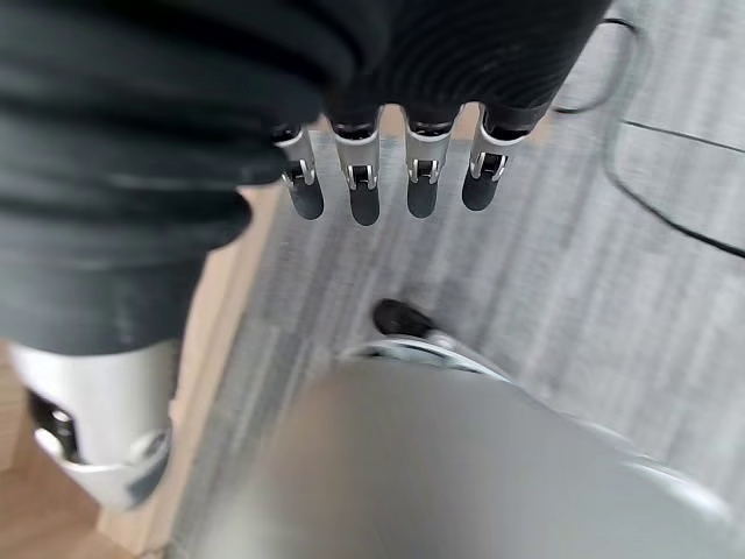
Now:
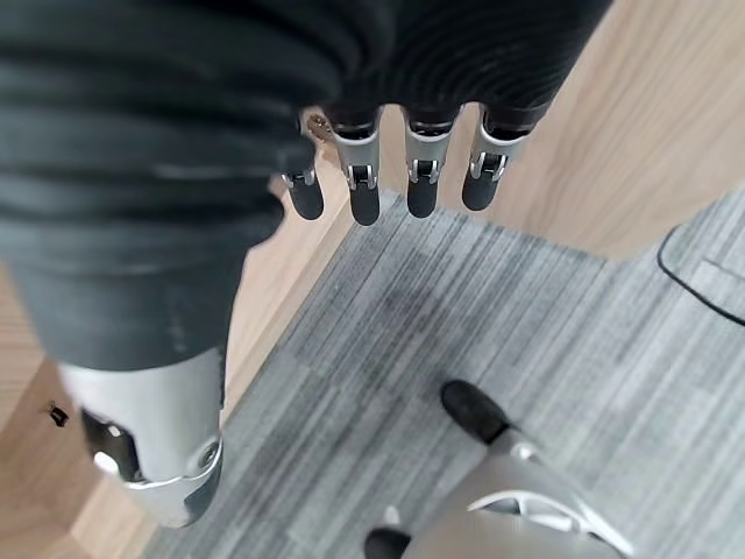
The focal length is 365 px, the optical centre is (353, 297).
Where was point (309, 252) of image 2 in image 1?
hidden
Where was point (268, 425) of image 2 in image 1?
[254, 390]
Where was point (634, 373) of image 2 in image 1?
[584, 252]
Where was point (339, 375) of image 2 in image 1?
[308, 327]
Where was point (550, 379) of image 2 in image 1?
[504, 279]
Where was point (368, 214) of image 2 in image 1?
on the gripper
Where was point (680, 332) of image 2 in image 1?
[621, 201]
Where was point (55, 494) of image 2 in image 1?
[72, 497]
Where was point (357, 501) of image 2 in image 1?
hidden
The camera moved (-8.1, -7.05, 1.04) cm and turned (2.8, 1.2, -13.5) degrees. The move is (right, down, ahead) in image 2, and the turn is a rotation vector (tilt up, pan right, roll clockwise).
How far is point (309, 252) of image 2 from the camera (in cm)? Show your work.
Match in image 1: hidden, so can't triangulate
Depth by eye ≈ 58.6 cm
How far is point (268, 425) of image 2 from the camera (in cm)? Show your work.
Match in image 1: (254, 390)
Lens distortion: small
With the camera's turn undone = (254, 390) rotated by (-2.8, -1.2, 13.5) degrees = (223, 383)
Parallax in x = 223 - 268 = -45 px
Pixels from centre = 223 - 353 = -130 px
Depth = (focal length * move right - pixels from centre * move ahead) / parallax = (365 * (-8.1) - (-130) * 1.04) / (-45) = (-2956.5 - (-135.2)) / (-45) = -2821.3 / (-45) = 62.7 cm
